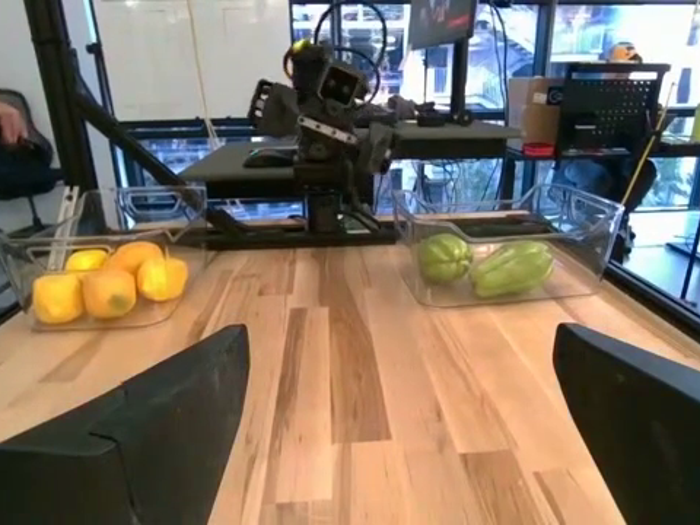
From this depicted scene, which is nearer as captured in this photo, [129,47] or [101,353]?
[101,353]

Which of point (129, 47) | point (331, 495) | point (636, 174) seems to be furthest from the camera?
point (129, 47)

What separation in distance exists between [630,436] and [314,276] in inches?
22.72

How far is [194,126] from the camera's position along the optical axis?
128.54 inches

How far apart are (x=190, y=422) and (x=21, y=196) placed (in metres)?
4.024

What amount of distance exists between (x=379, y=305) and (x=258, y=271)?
196mm

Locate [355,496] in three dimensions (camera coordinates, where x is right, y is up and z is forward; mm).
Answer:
(3, -147, 297)

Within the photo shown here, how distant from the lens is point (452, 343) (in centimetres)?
47.0

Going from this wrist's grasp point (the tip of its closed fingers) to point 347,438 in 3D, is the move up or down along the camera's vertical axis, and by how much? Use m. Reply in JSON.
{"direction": "down", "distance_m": 0.110}

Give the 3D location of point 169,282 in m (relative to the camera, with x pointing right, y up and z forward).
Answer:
(-0.208, -0.023, 0.557)

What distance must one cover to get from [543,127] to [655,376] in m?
2.353

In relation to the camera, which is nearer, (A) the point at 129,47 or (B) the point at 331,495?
(B) the point at 331,495

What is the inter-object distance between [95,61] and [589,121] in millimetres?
2915

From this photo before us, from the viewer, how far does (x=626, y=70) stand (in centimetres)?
202.3

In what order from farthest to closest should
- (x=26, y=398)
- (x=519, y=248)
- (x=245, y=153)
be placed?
(x=245, y=153)
(x=519, y=248)
(x=26, y=398)

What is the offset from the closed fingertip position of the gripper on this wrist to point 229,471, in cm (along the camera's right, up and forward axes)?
(-9.5, -12.2, 21.1)

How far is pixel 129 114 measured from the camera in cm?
320.6

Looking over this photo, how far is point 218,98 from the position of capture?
3200mm

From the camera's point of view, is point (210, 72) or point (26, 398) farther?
point (210, 72)

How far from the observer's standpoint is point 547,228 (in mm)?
777

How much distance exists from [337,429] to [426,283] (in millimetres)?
248

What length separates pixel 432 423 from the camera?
0.360m

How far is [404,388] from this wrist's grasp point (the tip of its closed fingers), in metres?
0.307

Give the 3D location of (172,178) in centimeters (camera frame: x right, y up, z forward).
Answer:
(-26.5, 12.6, 72.0)

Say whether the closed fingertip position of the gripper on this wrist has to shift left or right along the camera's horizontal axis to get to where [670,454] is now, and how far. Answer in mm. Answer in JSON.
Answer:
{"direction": "right", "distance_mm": 35}

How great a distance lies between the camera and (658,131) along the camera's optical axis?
210.2 centimetres

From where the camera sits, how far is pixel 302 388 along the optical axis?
405 millimetres
